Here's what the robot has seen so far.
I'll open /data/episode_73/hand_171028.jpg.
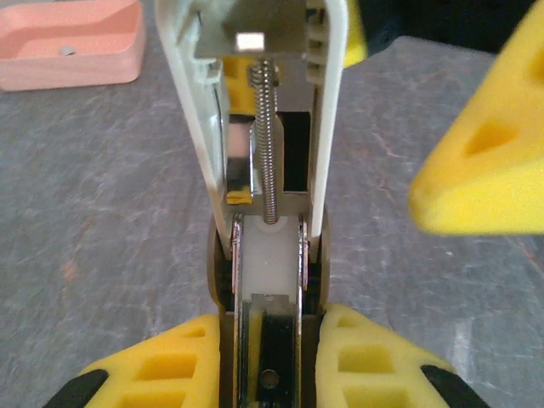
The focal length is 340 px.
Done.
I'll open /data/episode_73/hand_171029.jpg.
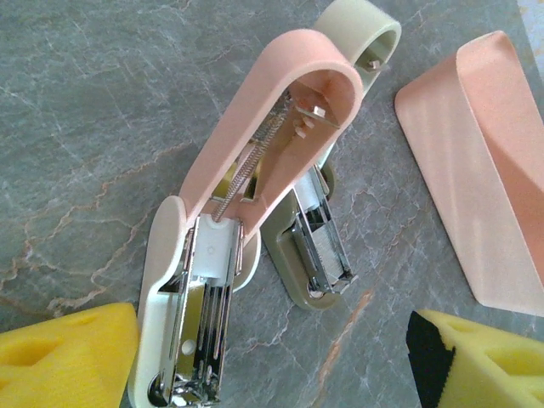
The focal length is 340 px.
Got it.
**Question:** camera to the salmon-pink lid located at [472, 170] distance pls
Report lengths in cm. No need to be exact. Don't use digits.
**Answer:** Nineteen centimetres.

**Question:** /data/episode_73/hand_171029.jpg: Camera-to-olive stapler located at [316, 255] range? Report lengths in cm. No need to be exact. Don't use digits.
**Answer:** Thirteen centimetres.

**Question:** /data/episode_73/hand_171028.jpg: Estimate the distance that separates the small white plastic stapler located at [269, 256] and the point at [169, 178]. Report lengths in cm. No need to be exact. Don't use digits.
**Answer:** Twenty-six centimetres.

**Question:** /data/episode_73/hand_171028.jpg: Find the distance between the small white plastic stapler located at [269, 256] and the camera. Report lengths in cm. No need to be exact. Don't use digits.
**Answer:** Eight centimetres.

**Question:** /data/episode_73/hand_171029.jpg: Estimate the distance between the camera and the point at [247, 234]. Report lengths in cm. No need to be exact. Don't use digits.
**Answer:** Ten centimetres.

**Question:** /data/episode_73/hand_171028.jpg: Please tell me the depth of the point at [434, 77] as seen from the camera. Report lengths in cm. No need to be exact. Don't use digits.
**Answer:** Forty-one centimetres.

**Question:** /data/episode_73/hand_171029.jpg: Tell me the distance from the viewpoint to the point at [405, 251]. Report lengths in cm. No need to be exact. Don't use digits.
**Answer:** Nineteen centimetres.

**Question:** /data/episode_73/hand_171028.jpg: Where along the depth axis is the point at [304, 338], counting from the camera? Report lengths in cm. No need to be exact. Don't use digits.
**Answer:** Seven centimetres.

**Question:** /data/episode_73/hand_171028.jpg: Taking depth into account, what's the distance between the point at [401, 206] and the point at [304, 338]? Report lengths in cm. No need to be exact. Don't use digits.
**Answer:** Twenty-five centimetres.

